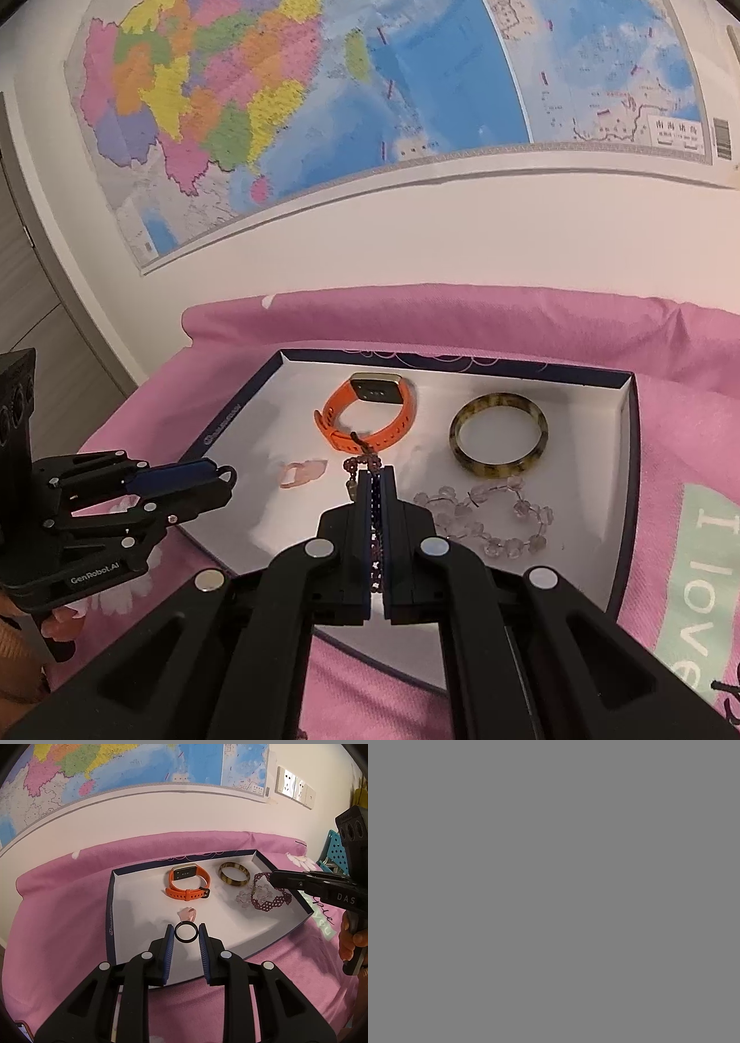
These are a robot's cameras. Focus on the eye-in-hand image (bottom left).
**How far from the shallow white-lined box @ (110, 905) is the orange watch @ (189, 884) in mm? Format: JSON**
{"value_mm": 126}

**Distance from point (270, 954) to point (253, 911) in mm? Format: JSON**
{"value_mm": 73}

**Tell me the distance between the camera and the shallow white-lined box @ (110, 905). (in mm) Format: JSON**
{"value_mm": 170}

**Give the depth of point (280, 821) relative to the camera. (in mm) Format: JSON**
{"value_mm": 334}

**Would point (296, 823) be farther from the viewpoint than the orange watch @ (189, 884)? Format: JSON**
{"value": true}

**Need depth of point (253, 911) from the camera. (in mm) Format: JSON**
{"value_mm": 200}

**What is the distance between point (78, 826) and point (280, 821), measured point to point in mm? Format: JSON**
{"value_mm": 552}

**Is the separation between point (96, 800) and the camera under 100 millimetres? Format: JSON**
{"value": false}

